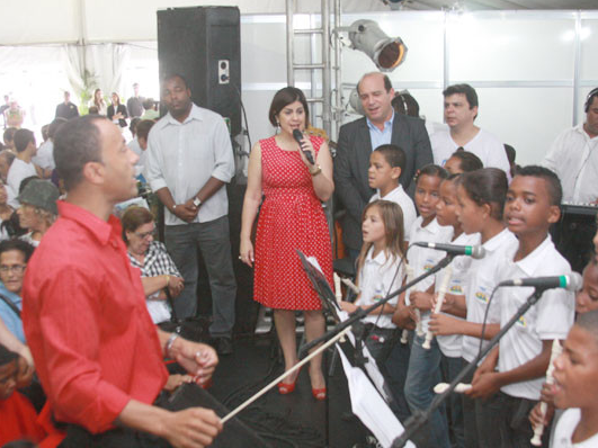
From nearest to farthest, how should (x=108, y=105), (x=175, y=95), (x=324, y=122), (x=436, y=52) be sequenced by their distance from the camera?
(x=175, y=95) < (x=324, y=122) < (x=436, y=52) < (x=108, y=105)

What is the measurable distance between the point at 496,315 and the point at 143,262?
206 cm

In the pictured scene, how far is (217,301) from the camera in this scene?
172 inches

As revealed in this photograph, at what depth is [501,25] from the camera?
6.62 metres

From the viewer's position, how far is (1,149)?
21.0ft

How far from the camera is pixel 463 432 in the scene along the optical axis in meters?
2.72

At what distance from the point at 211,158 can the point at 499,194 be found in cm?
241

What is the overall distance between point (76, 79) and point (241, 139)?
27.1 feet

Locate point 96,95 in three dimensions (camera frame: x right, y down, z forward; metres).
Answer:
(-3.70, -2.35, 11.33)

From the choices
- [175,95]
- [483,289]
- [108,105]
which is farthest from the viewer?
[108,105]

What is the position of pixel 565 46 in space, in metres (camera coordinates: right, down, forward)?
(2.80, -1.86, 6.61)

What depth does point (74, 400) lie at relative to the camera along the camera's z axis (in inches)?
55.0

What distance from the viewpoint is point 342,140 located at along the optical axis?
3.87 meters

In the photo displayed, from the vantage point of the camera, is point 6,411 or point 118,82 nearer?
point 6,411

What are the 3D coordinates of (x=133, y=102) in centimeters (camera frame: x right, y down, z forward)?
(-308, -225, 1156)

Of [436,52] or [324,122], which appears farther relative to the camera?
[436,52]

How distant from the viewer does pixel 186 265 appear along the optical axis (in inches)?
170

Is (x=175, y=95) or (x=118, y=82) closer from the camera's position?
(x=175, y=95)

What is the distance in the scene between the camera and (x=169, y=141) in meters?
4.30

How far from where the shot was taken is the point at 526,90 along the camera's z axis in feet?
22.0

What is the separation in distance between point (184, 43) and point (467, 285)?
3.24 m

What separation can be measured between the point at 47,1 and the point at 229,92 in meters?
8.49

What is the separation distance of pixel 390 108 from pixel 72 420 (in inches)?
110
